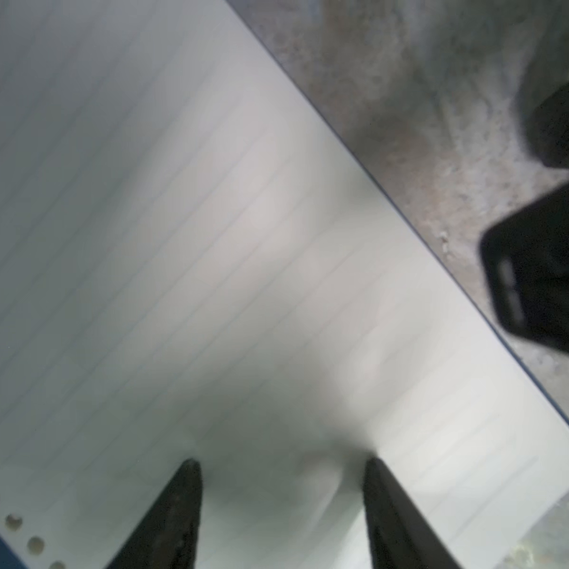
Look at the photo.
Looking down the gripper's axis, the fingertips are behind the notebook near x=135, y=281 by 18 mm.
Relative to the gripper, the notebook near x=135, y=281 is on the left.
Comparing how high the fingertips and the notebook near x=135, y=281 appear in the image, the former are lower.
